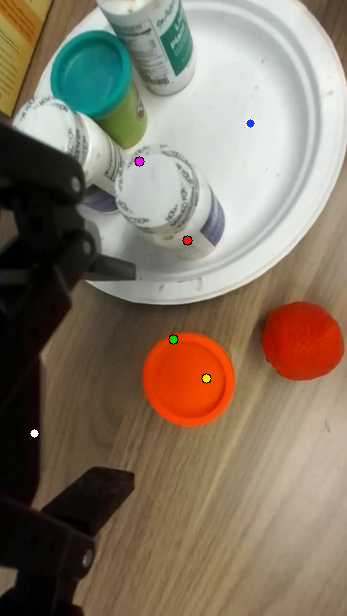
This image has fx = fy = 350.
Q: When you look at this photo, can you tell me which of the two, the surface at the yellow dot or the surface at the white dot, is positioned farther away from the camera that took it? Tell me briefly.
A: The surface at the yellow dot is the more distant one.
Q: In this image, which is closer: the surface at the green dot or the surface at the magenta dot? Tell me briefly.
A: Closer: the surface at the magenta dot
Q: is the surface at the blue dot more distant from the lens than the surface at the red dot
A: yes
